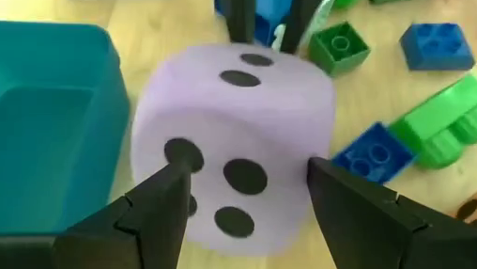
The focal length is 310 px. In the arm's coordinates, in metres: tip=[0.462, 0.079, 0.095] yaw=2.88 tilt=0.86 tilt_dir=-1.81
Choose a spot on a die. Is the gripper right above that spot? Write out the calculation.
Die: at (234, 114)
Going straight down, the gripper lands at: (247, 166)
Offset right in the picture ≈ -0.005 m
Offset up in the picture ≈ 0.011 m
Picture right, in the arm's axes = (cos(yaw), sin(yaw)) = (cos(2.88), sin(2.88)) = (-0.966, 0.259)
Picture up, in the arm's axes = (-sin(yaw), cos(yaw)) = (-0.259, -0.966)
Move = offset right × picture right + offset up × picture up = -0.005 × (-0.966, 0.259) + 0.011 × (-0.259, -0.966) = (0.002, -0.012) m
Goal = tip + move = (0.462, 0.079) + (0.002, -0.012) = (0.464, 0.067) m
Distance to move = √(0.002² + (-0.012)²) = 0.012 m
Lined up (within 0.02 m)? 0.012 < 0.02, so yes
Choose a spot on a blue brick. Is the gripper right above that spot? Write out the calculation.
Blue brick: at (376, 156)
Going straight down, the gripper lands at: (247, 166)
Offset right in the picture ≈ 0.087 m
Offset up in the picture ≈ 0.032 m
Picture right, in the arm's axes = (cos(yaw), sin(yaw)) = (cos(2.88), sin(2.88)) = (-0.966, 0.259)
Picture up, in the arm's axes = (-sin(yaw), cos(yaw)) = (-0.259, -0.966)
Move = offset right × picture right + offset up × picture up = 0.087 × (-0.966, 0.259) + 0.032 × (-0.259, -0.966) = (-0.092, -0.008) m
Goal = tip + move = (0.462, 0.079) + (-0.092, -0.008) = (0.370, 0.071) m
Distance to move = √((-0.092)² + (-0.008)²) = 0.092 m
Lined up (within 0.02 m)? 0.092 ≥ 0.02, so no
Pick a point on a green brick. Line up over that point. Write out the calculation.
Green brick: at (339, 50)
Going straight down, the gripper lands at: (247, 166)
Offset right in the picture ≈ 0.076 m
Offset up in the picture ≈ 0.112 m
Picture right, in the arm's axes = (cos(yaw), sin(yaw)) = (cos(2.88), sin(2.88)) = (-0.966, 0.259)
Picture up, in the arm's axes = (-sin(yaw), cos(yaw)) = (-0.259, -0.966)
Move = offset right × picture right + offset up × picture up = 0.076 × (-0.966, 0.259) + 0.112 × (-0.259, -0.966) = (-0.102, -0.089) m
Goal = tip + move = (0.462, 0.079) + (-0.102, -0.089) = (0.360, -0.010) m
Distance to move = √((-0.102)² + (-0.089)²) = 0.135 m
Lined up before the move (within 0.02 m)? 0.135 ≥ 0.02, so no
